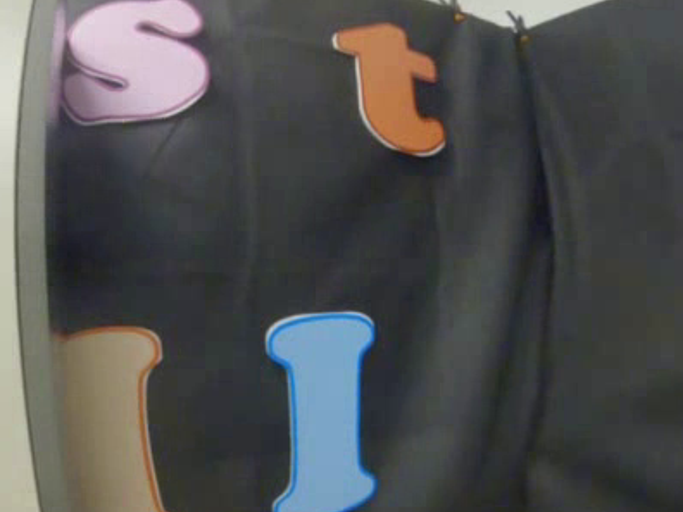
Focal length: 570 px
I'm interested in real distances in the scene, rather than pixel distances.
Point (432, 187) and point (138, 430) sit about 567 millimetres from each other.
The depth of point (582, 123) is 896 millimetres.
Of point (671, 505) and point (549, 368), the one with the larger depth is point (549, 368).
